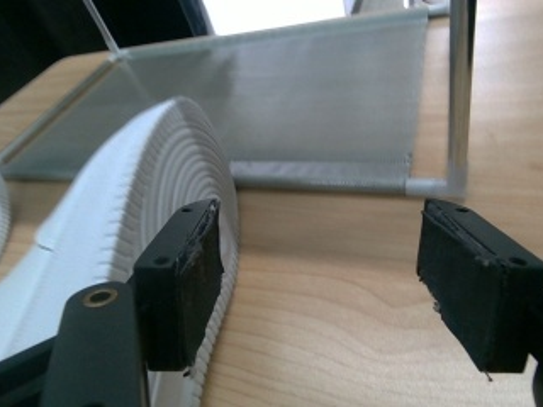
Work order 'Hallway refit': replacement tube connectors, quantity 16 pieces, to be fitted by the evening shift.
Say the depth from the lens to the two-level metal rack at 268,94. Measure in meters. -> approximately 0.366 m
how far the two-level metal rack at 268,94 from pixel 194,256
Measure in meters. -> approximately 0.313 m
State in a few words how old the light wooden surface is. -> Can't tell its age
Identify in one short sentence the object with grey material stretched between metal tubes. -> It is a rack with a metal tube frame.
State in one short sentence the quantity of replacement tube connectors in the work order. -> The work order lists 16 pieces.
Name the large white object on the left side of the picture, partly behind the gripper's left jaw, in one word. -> Shoe
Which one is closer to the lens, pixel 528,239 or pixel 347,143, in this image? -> pixel 528,239
